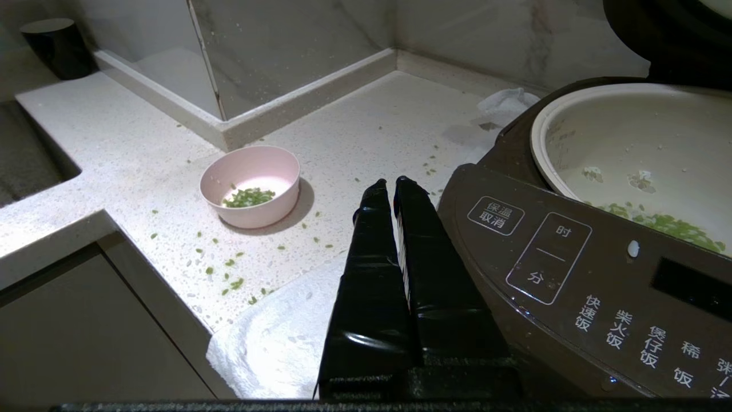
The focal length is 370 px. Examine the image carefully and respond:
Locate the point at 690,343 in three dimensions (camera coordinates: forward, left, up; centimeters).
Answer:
(12.0, -10.8, -4.5)

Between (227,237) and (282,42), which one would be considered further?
(282,42)

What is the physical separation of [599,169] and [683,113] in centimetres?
7.6

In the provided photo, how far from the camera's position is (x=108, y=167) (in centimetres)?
52.5

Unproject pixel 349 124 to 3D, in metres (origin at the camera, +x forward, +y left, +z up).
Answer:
(0.605, 0.026, 0.140)

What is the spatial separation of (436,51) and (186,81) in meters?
0.447

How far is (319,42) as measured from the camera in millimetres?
602

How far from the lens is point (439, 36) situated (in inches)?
26.79

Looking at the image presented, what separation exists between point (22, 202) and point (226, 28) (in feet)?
1.143

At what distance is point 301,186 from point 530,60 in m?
0.430

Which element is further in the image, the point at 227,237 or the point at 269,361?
the point at 227,237

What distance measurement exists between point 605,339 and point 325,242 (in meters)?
0.316

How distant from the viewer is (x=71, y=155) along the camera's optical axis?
21.69 inches

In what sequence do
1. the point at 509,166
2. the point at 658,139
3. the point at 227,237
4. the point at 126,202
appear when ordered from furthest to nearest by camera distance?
the point at 126,202 > the point at 227,237 > the point at 658,139 > the point at 509,166

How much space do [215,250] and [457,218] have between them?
319 millimetres

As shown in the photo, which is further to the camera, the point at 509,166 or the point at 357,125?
the point at 357,125

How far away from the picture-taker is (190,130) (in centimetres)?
59.1

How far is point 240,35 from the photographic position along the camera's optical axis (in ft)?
1.623

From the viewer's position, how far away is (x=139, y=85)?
655 mm

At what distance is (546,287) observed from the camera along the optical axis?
142 millimetres

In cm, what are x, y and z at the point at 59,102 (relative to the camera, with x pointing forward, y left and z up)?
(67.4, 56.5, 19.7)

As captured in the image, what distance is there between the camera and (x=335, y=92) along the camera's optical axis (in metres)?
0.658

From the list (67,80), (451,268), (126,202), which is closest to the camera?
(451,268)
